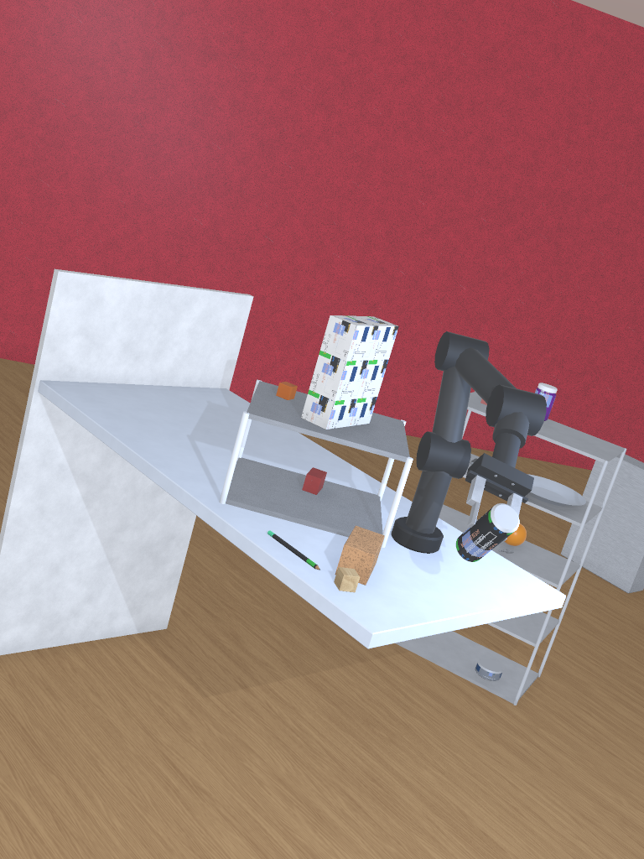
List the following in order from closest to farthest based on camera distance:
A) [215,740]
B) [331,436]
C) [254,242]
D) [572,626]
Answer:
[331,436]
[215,740]
[572,626]
[254,242]

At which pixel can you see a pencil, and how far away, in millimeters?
(293, 550), 1829 millimeters

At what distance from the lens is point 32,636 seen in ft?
8.78

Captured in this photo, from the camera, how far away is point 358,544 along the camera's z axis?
5.885ft

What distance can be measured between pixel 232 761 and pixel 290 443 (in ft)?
2.61

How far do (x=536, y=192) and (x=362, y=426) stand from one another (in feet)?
12.91

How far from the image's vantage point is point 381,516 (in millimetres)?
2118

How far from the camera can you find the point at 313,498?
6.907 ft

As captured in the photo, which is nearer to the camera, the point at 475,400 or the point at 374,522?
the point at 374,522

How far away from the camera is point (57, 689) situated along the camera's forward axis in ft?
8.39

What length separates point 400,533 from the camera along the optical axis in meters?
2.02

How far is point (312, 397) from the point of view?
1971mm

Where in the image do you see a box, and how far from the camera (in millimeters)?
[349,371], 1945 millimeters

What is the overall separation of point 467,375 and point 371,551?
0.42m

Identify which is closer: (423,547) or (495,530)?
(495,530)

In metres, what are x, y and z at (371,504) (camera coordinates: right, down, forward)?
(0.106, 0.162, 2.171)

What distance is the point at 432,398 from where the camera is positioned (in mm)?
5862

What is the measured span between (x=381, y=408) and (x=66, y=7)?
8.672ft

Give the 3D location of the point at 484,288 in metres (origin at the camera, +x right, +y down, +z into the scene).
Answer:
(0.922, -0.798, 5.713)
